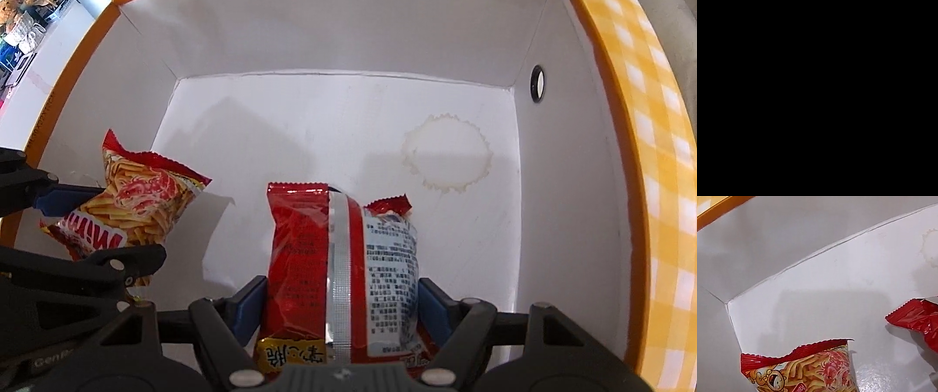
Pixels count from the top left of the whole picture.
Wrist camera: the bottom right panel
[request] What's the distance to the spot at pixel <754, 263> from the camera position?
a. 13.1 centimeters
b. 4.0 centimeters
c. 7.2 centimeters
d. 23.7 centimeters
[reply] d. 23.7 centimeters
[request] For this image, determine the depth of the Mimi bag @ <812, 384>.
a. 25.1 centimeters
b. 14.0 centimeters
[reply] b. 14.0 centimeters
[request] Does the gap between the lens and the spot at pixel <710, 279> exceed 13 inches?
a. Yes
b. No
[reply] b. No
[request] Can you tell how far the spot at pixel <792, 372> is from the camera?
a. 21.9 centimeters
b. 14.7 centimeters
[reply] b. 14.7 centimeters
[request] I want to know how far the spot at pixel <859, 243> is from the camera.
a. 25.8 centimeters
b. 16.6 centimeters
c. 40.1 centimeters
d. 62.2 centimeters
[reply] a. 25.8 centimeters
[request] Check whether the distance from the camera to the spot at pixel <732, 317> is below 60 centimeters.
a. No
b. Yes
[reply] b. Yes
